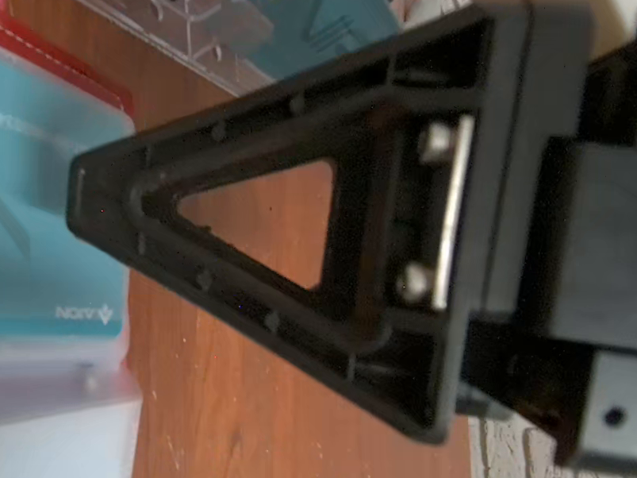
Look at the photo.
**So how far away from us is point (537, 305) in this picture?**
Roughly 3.6in

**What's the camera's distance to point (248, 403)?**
Roughly 8.1in

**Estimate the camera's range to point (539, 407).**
Roughly 4.0in

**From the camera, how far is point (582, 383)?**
Roughly 3.7in

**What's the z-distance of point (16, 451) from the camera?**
Roughly 4.1in

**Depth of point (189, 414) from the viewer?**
Roughly 6.6in

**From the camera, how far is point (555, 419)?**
Roughly 3.9in

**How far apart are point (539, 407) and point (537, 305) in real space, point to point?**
Roughly 0.8in

